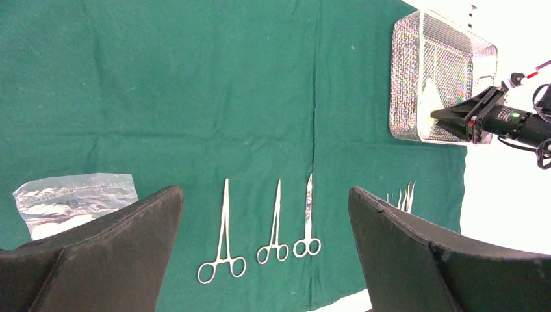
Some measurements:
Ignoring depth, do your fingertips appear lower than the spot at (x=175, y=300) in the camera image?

no

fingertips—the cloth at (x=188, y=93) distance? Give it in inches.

~10 in

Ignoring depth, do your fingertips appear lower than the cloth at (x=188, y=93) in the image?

yes

